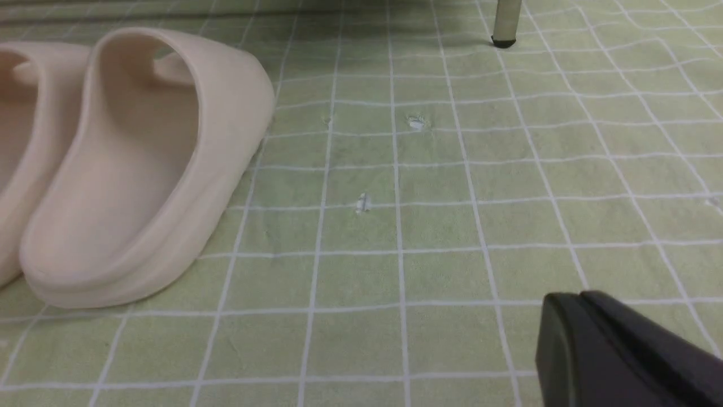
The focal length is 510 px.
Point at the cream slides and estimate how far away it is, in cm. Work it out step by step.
Location: (225, 96)
Edge pixels: (69, 149), (225, 206)
Apparent size = √((225 − 69)² + (206 − 149)²) = 166 px
True size ≈ 10.1 cm
Distance from the camera = focal length × true size ÷ apparent size = 510 × 10.1 ÷ 166 = 31.0 cm
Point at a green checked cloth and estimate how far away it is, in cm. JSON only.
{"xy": [361, 340], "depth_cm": 26.0}
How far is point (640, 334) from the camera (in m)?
0.096
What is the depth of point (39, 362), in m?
0.263
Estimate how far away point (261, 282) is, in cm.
29.2
